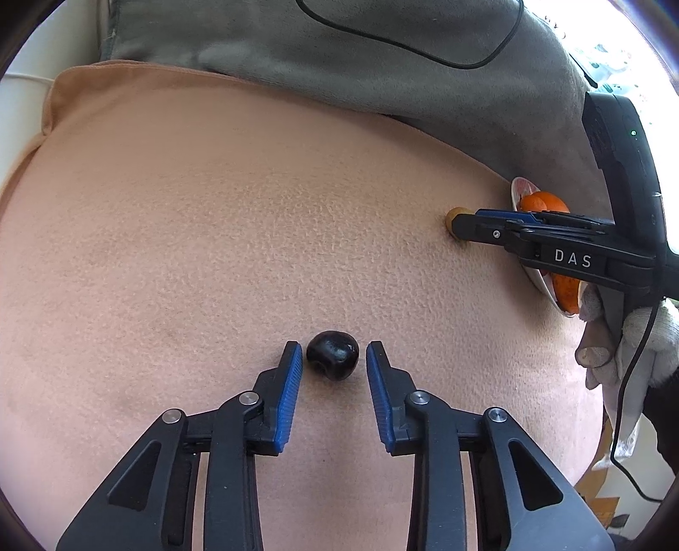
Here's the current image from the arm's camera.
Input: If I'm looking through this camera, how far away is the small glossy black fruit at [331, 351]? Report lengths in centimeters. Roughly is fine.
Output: roughly 11 centimeters
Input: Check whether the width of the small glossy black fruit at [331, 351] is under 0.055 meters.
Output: yes
